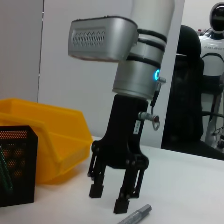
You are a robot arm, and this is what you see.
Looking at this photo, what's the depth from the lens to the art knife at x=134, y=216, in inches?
~17 inches.
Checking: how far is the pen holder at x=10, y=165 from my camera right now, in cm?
~43 centimetres.
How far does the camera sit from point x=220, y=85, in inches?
~92 inches.
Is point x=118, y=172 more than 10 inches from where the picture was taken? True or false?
True.
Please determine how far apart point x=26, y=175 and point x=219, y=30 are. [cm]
~214 centimetres.
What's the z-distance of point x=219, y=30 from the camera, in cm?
~221 centimetres.
